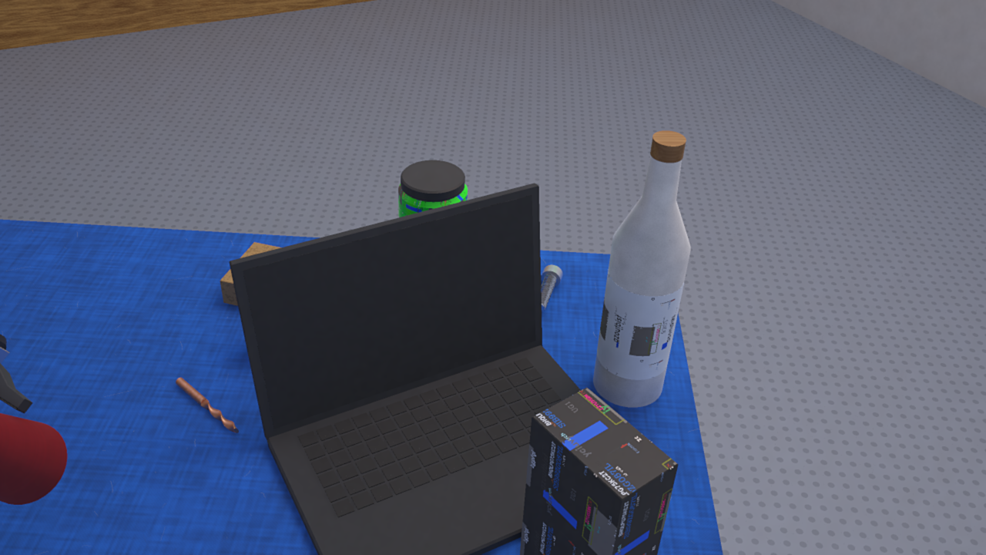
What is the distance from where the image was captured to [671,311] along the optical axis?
900mm

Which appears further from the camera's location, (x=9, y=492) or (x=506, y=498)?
(x=506, y=498)

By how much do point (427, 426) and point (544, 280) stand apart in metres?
0.276

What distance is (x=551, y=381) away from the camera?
3.206 ft

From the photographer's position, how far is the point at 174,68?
3.800 meters

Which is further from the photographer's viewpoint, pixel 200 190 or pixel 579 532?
pixel 200 190

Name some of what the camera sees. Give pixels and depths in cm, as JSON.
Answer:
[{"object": "bolt", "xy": [548, 283], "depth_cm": 110.6}, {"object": "bottle", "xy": [644, 284], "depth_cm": 87.0}]

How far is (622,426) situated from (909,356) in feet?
6.786

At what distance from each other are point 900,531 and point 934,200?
1.561m

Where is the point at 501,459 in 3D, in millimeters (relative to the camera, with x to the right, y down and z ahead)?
(8, 177, 886)

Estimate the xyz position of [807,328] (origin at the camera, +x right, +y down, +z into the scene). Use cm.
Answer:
(89.0, 14.5, 256.4)

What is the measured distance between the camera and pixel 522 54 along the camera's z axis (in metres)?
4.050

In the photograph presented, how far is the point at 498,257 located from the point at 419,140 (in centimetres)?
249.0

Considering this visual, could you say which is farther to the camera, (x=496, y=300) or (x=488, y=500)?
(x=496, y=300)

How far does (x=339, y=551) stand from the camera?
79.3 centimetres

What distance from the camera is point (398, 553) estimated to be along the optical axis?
0.794 metres

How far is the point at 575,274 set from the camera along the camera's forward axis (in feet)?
3.792

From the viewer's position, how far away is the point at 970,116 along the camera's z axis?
146.11 inches
